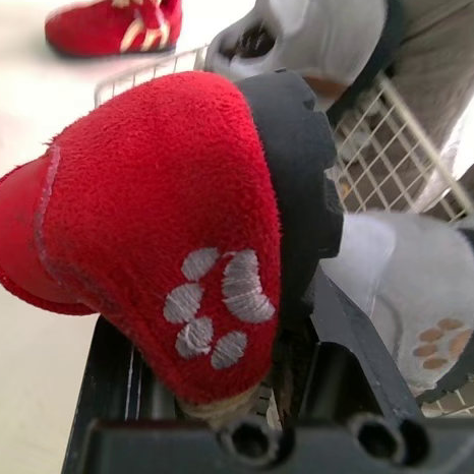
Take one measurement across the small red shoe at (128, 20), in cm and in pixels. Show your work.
True size ~ 15.8 cm
Opposite edges: (44, 26), (181, 17)
Size in pixels = sqrt((181 - 44)**2 + (26 - 17)**2) = 137 px
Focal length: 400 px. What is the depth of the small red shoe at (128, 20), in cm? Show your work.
Depth = focal length * true size / size in pixels = 400 * 15.8 / 137 = 46.1 cm
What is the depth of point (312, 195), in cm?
5.9
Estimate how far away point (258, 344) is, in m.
0.060
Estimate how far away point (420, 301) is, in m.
0.107
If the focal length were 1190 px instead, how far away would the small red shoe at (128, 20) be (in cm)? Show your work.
Depth = focal length * true size / size in pixels = 1190 * 15.8 / 137 = 137.2 cm
